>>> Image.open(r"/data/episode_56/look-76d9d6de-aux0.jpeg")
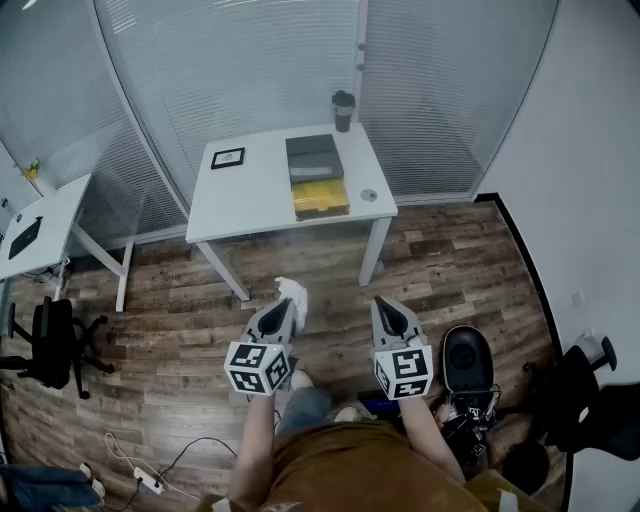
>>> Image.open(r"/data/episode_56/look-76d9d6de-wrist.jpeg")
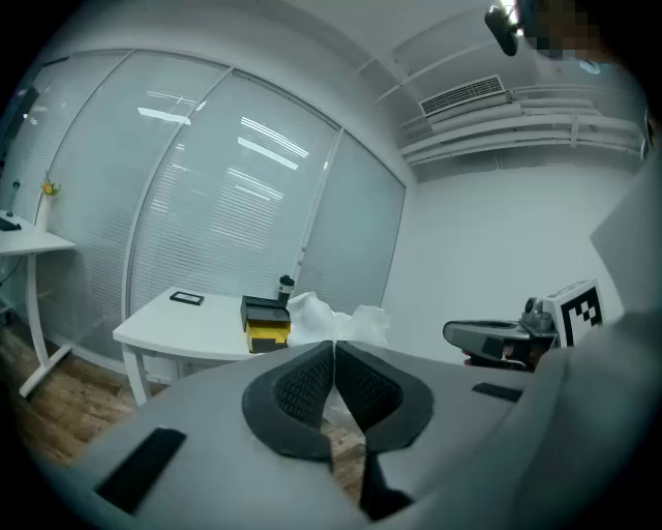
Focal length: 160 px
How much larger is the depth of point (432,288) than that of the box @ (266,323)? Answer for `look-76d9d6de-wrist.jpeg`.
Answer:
0.734 m
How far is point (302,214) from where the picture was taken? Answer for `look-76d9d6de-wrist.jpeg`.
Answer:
1.060 m
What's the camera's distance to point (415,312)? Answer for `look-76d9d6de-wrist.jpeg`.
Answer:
1.370 m
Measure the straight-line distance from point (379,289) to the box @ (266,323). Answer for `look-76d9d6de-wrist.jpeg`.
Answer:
1.289 m
